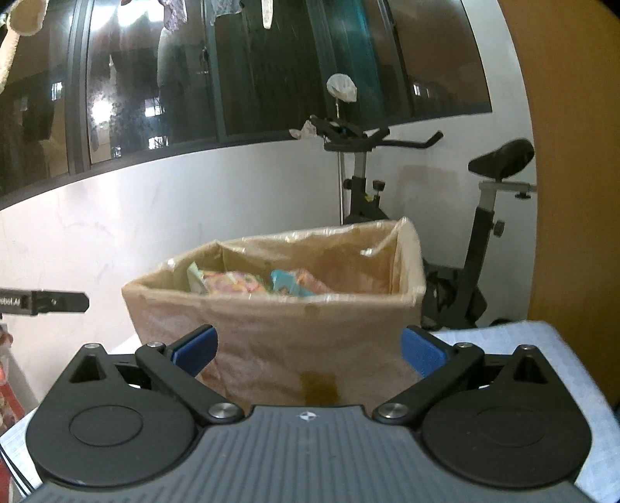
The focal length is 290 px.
**For this image, determine the depth of pixel x=122, y=327. Answer in a sentence.**
That's 1.0m.

**So how far away from us is pixel x=547, y=171 in this picture? Tell me briefly.**
Around 0.4m.

**Pixel x=214, y=67 is how far from pixel x=318, y=449? Tell me briefly.**
Around 1.6m, point to point.

**Quick one: depth of pixel x=242, y=221? Tell me briefly.**
Maybe 1.3m.

**Compared with pixel x=318, y=449, is pixel x=242, y=114 closer to the camera? True or false?**
false

**What depth would a depth sensor at the camera report for pixel x=324, y=216? Tell me briefly.**
Approximately 1.6m.

**Depth of pixel x=214, y=67 from the viewer? Answer in a sentence.**
Pixel x=214, y=67 sits about 1.2m away.

**How far apart, point to point, are pixel x=242, y=221 and pixel x=122, y=327? Tell me briefly.**
Around 0.7m, point to point.

